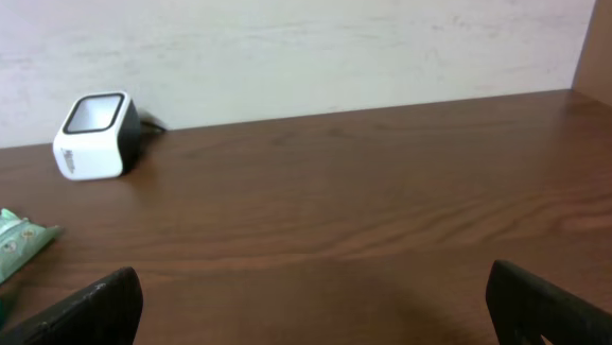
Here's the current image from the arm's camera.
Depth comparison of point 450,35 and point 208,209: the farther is point 450,35.
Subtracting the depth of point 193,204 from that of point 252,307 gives -129 mm.
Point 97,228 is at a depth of 386 mm.
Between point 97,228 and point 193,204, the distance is 108 mm.
